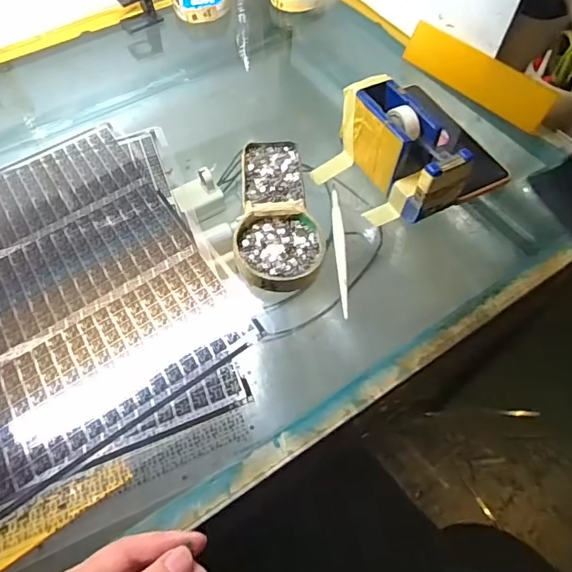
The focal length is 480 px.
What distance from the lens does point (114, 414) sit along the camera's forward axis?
38.2cm

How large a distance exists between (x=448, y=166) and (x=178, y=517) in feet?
1.108

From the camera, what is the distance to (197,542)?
30.1cm

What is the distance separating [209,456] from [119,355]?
10.9 cm

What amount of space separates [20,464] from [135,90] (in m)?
0.621

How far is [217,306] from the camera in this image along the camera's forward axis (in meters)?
0.427

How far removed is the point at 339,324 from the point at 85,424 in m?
0.442

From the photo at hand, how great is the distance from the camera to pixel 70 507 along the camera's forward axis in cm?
35.6

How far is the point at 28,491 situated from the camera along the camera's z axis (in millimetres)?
360

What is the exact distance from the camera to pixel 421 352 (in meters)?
0.422

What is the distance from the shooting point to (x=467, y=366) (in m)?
1.298

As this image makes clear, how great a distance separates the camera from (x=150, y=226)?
465mm

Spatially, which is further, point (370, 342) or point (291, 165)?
point (370, 342)

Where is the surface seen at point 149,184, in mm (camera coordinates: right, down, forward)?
(-148, -110, 488)

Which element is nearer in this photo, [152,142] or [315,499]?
[152,142]

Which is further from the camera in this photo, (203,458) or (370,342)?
(370,342)

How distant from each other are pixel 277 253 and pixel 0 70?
21.07 inches

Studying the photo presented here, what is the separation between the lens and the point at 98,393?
390mm

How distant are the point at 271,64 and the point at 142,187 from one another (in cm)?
57.1

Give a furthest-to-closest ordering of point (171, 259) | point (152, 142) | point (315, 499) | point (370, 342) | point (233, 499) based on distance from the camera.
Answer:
point (370, 342) > point (315, 499) > point (152, 142) > point (171, 259) > point (233, 499)

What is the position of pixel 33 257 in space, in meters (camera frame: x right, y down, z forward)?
(-0.247, -0.030, 0.447)

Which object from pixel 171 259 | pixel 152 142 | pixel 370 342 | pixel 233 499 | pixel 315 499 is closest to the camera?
pixel 233 499

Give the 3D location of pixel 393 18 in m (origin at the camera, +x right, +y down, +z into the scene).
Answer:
(0.148, -0.374, 0.622)
